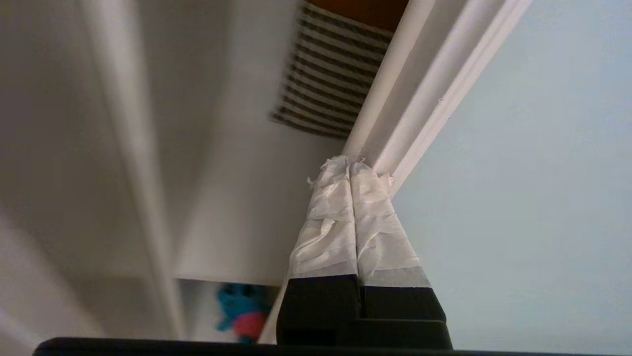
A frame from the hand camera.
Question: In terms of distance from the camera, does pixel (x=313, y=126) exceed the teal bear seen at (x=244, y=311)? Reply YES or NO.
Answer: NO

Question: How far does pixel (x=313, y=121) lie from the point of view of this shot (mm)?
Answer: roughly 582 millimetres

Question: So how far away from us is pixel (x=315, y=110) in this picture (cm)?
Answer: roughly 57.0 centimetres

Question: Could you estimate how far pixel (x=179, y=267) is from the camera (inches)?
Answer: roughly 16.6 inches

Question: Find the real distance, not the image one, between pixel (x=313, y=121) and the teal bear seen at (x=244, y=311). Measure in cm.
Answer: roughly 50.2 centimetres

